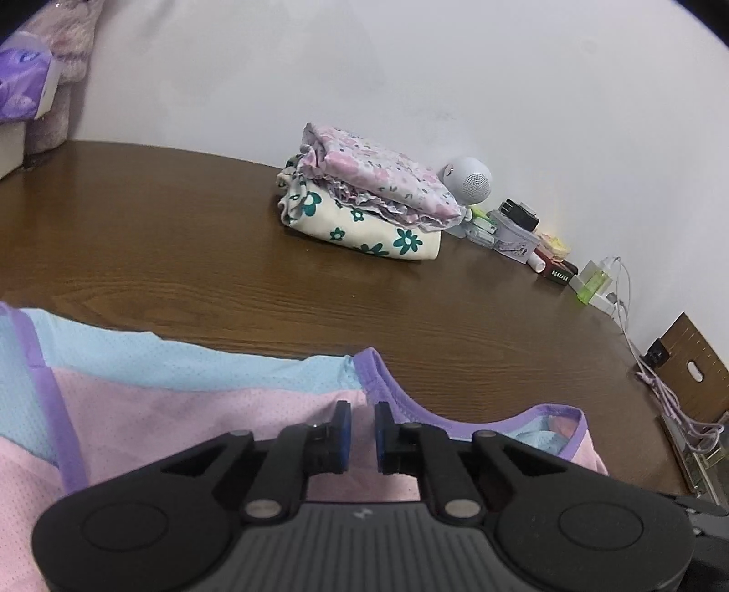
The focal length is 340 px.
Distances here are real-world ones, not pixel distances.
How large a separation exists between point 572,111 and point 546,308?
42.8 centimetres

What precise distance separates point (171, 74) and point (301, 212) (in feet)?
1.08

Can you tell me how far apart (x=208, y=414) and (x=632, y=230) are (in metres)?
1.12

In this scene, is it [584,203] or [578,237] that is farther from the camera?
[578,237]

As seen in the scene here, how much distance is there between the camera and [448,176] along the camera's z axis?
0.51m

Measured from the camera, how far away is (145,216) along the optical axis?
23.2 cm

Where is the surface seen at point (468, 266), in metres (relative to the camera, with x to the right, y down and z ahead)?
(0.143, -0.089, 0.448)

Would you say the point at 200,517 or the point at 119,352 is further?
the point at 119,352

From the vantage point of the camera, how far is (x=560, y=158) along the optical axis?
55.6cm

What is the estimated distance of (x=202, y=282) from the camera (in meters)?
0.21

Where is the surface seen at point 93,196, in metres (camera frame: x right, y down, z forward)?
(-0.253, -0.125, 0.221)

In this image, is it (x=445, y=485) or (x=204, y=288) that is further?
(x=204, y=288)

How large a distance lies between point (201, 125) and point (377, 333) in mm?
406

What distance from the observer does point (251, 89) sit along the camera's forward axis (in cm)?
36.8

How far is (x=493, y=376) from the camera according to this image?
0.880 ft

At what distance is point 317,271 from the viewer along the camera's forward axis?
0.27m

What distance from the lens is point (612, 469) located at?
24.1cm

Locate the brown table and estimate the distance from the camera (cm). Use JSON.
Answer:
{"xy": [182, 255], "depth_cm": 21.7}
